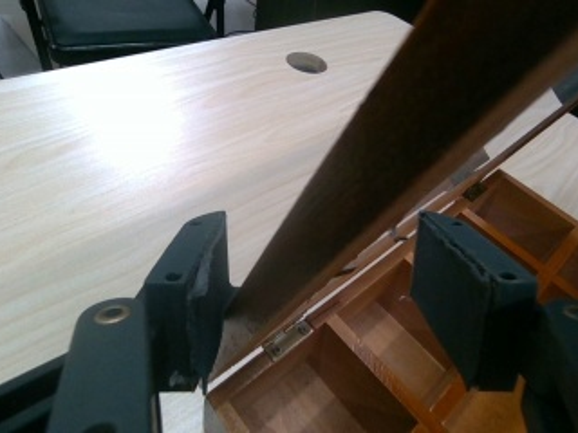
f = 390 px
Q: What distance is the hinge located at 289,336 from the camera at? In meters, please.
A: Roughly 0.174m.
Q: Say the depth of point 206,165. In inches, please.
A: Roughly 12.4in.
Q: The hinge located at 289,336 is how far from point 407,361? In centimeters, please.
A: Roughly 9.8cm.
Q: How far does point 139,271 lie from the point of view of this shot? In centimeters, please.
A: Roughly 24.1cm.
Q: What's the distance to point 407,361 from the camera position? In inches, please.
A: Roughly 9.2in.
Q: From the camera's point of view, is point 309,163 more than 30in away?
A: No.
